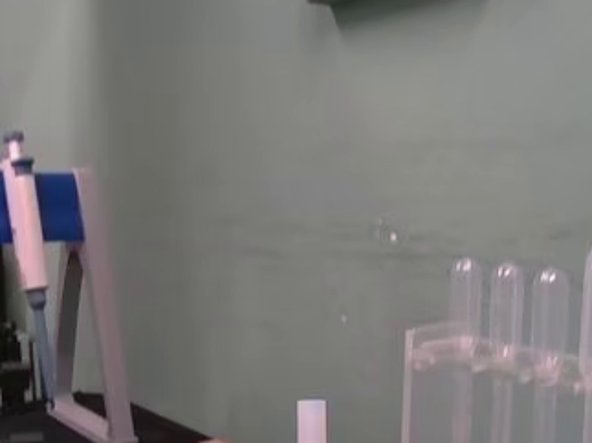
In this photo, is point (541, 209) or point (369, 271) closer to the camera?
point (541, 209)

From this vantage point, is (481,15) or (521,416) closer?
(521,416)

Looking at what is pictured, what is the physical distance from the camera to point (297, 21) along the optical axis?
3.255 ft

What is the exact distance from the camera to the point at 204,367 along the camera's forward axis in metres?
1.191

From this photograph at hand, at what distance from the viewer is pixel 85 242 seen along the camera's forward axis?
697 mm

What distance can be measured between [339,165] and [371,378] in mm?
275

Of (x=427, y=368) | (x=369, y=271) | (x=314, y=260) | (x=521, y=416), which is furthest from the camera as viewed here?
(x=314, y=260)

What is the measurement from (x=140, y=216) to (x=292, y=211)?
42.1 cm

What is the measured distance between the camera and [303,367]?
100.6 centimetres

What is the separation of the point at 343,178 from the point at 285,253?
0.153 meters

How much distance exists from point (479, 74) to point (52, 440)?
1.894 ft

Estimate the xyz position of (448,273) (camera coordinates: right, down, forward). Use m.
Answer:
(0.171, 0.060, 0.820)

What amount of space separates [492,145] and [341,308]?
29.5cm

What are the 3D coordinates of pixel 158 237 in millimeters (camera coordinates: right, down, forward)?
(-244, 29, 1279)

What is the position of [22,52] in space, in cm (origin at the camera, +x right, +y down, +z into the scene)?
(-62.7, -38.6, 168.6)

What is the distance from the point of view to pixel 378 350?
90.0 centimetres

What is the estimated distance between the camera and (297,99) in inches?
39.23

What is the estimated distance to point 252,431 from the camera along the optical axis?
3.613 feet

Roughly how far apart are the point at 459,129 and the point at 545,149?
0.347 ft

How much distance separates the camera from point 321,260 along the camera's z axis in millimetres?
971

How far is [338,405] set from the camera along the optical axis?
954 mm

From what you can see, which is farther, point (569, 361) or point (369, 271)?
point (369, 271)

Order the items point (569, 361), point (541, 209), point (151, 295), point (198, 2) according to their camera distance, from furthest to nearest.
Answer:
1. point (151, 295)
2. point (198, 2)
3. point (541, 209)
4. point (569, 361)
